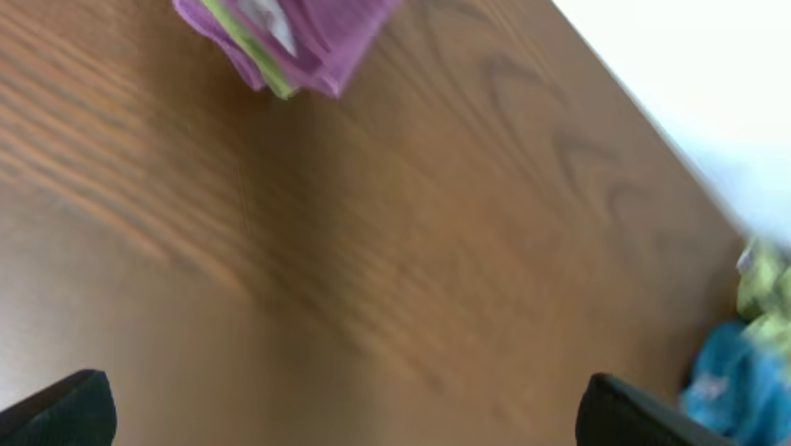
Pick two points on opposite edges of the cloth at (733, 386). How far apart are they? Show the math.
Actual span ≈ 14.9 cm
Edges: (699, 354), (787, 438)
Apparent span = √((787 - 699)² + (438 - 354)²) = 122 px
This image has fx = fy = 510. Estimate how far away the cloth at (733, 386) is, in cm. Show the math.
Distance = focal length × actual span / apparent span = 510 × 14.9 / 122 = 62.3 cm
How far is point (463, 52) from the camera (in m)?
0.412
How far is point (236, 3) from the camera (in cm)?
25.2
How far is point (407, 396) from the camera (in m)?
0.396
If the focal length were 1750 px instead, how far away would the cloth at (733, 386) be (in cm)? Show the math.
Distance = focal length × actual span / apparent span = 1750 × 14.9 / 122 = 213.7 cm
